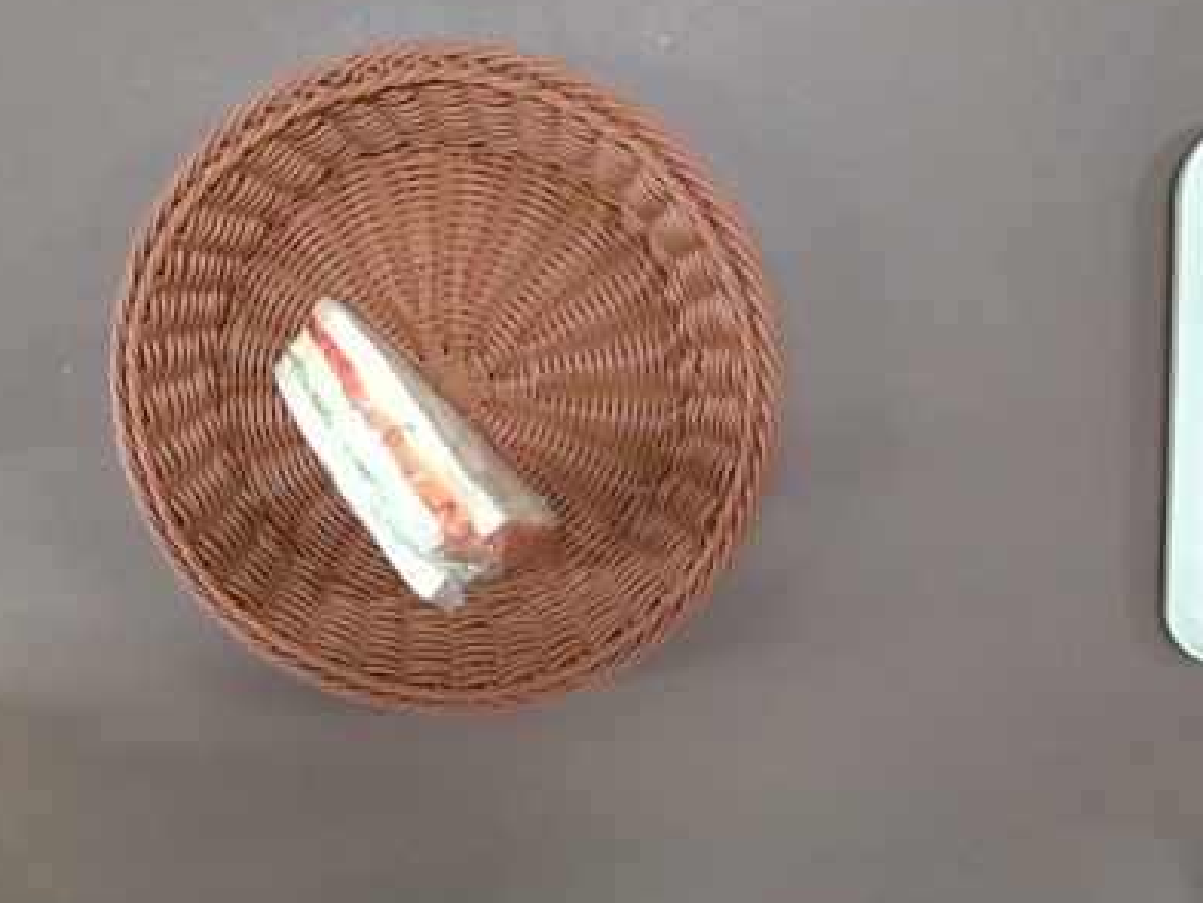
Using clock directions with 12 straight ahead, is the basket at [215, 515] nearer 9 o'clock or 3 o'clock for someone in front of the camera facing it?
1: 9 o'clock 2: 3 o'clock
2
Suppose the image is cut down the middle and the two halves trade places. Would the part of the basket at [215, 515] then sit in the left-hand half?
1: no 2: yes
1
